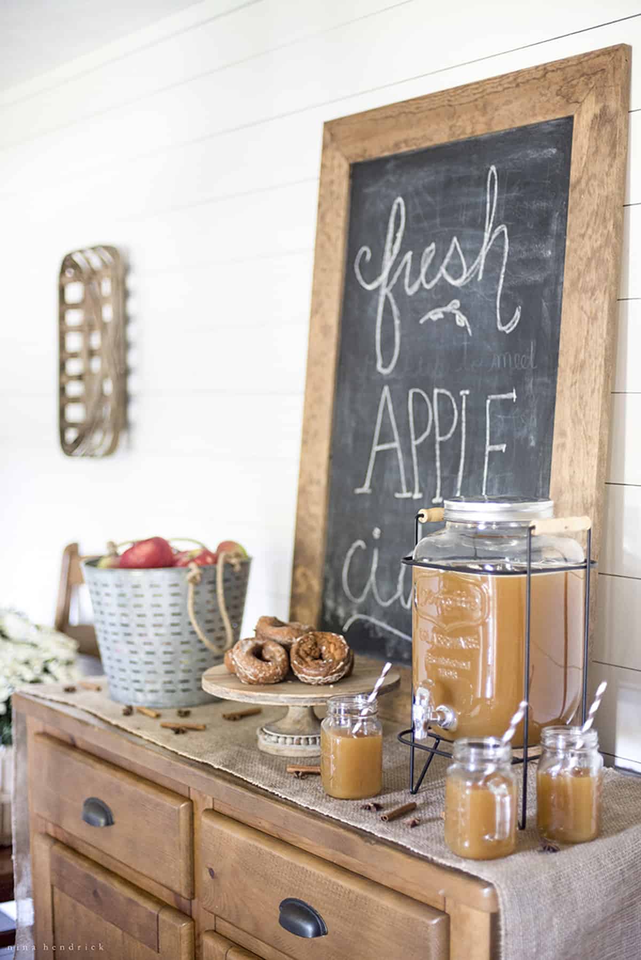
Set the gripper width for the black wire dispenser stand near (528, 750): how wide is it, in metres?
0.284
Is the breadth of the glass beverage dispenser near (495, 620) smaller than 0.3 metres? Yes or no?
Yes.
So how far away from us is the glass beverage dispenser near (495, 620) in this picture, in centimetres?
177.5
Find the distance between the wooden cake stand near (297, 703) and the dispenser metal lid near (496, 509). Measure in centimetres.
38.2
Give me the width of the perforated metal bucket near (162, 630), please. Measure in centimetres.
27.2
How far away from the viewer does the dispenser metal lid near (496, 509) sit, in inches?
71.6
